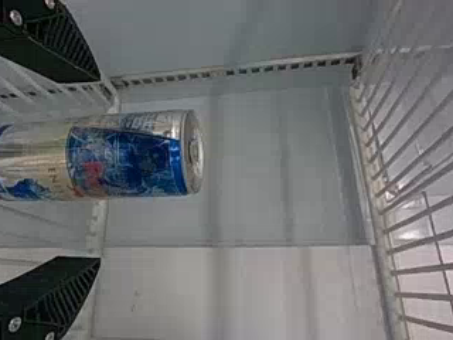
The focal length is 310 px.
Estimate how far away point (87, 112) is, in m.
0.318
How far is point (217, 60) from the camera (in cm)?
33.2
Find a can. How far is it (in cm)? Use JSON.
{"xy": [130, 155], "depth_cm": 16.8}
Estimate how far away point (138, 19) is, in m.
0.283
